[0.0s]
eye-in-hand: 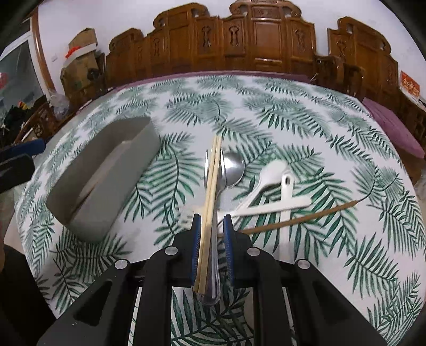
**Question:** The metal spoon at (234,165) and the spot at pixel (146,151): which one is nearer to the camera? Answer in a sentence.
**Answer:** Between the metal spoon at (234,165) and the spot at pixel (146,151), the lens is nearest to the metal spoon at (234,165).

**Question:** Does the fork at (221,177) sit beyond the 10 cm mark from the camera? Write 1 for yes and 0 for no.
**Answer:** 1

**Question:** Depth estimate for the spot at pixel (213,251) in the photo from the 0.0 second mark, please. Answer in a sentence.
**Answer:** Along the camera's viewing axis, the spot at pixel (213,251) in the photo from the 0.0 second mark is 13.8 cm out.

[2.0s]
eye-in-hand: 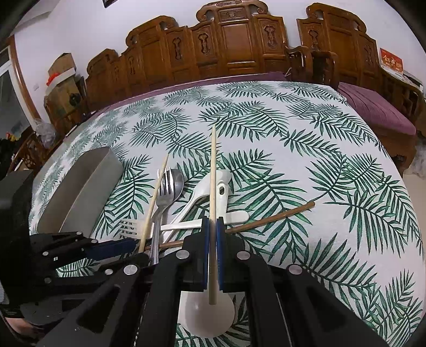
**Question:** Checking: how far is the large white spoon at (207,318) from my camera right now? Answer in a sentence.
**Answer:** The depth of the large white spoon at (207,318) is 10.7 cm.

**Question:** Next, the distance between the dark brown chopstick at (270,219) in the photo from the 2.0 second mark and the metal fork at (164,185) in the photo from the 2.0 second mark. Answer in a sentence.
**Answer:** The estimated distance from the metal fork at (164,185) in the photo from the 2.0 second mark to the dark brown chopstick at (270,219) in the photo from the 2.0 second mark is 14.1 cm.

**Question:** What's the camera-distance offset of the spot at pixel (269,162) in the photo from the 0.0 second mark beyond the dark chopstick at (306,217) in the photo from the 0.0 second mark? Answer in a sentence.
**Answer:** Subtracting the depth of the dark chopstick at (306,217) in the photo from the 0.0 second mark from that of the spot at pixel (269,162) in the photo from the 0.0 second mark gives 4.1 cm.

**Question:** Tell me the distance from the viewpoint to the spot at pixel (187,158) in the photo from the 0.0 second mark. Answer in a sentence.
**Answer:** In camera coordinates, the spot at pixel (187,158) in the photo from the 0.0 second mark has a depth of 24.4 cm.

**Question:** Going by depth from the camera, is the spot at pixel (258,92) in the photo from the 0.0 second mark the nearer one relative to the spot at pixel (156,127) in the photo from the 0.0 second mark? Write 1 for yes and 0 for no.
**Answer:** 0

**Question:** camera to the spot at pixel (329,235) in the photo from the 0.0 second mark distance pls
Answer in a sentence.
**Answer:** The distance from the camera to the spot at pixel (329,235) in the photo from the 0.0 second mark comes out to 13.8 cm.

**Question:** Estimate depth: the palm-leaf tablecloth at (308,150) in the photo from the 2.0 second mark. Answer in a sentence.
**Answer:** From where the picture was taken, the palm-leaf tablecloth at (308,150) in the photo from the 2.0 second mark is about 23.4 cm away.

